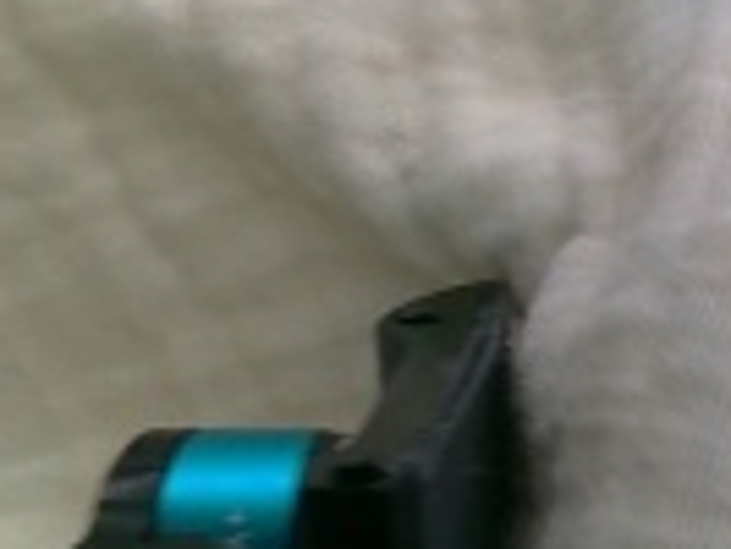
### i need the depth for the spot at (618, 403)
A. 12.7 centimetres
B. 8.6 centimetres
B

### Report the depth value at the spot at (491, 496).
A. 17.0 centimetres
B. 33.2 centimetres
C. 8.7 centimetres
C

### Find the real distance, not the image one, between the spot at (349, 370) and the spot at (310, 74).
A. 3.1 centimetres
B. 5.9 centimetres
A

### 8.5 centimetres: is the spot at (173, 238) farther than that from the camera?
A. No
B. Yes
B

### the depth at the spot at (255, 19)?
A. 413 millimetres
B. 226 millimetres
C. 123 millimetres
C

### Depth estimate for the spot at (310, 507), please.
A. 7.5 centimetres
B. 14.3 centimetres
A

